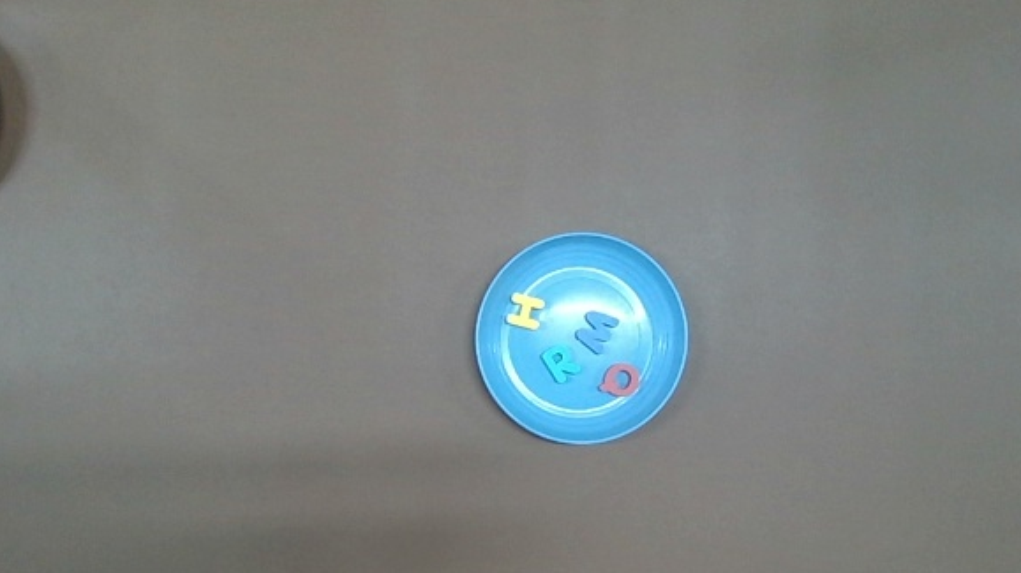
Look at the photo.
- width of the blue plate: 196 mm
